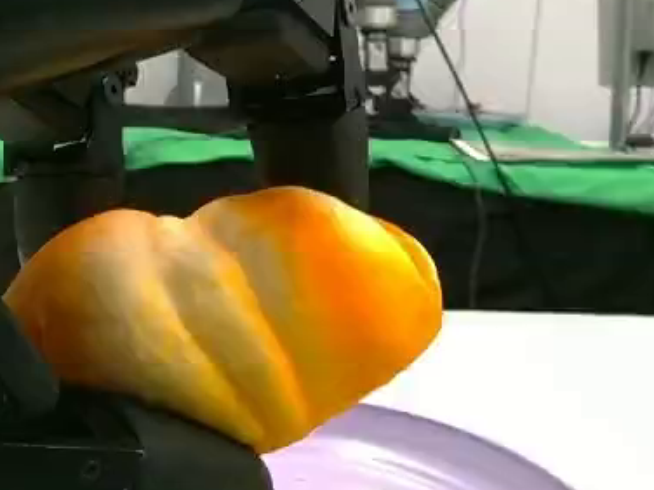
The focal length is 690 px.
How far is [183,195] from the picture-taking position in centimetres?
74.7

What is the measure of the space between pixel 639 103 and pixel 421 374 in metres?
1.09

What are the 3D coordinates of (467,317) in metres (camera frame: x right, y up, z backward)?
(0.105, -0.055, -0.542)

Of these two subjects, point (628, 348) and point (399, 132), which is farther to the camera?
point (399, 132)

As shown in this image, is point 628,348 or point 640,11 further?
point 640,11

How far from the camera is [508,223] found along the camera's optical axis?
2.607 feet

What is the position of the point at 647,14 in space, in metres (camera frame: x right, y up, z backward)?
(0.586, 0.426, -1.289)

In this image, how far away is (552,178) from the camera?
795 mm

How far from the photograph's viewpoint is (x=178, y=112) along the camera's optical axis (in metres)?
1.00

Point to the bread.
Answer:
(232, 303)

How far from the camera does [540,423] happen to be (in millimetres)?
371

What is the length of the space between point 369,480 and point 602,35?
1388 millimetres

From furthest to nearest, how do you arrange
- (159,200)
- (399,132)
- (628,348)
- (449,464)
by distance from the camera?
(399,132)
(159,200)
(628,348)
(449,464)

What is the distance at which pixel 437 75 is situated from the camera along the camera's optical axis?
1859 millimetres

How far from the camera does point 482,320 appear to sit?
0.54 metres

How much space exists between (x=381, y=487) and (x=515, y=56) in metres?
1.82

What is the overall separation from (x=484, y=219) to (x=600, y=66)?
0.86 metres

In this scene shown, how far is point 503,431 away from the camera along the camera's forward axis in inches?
14.04
